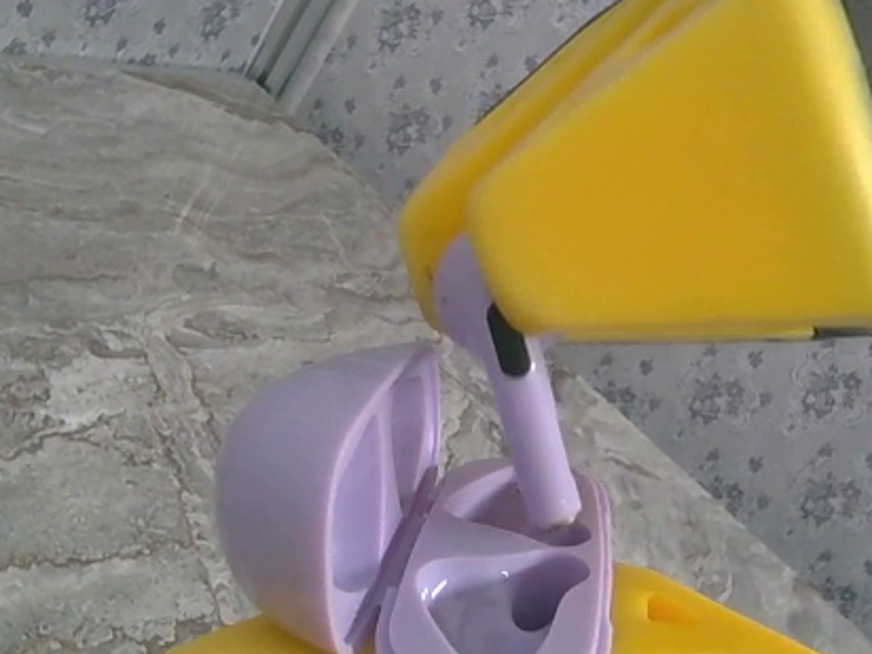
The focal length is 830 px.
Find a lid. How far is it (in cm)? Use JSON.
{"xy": [316, 494], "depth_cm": 6.8}
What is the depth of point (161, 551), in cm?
30.3
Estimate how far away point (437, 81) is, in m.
0.703
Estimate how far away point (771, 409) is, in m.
0.635
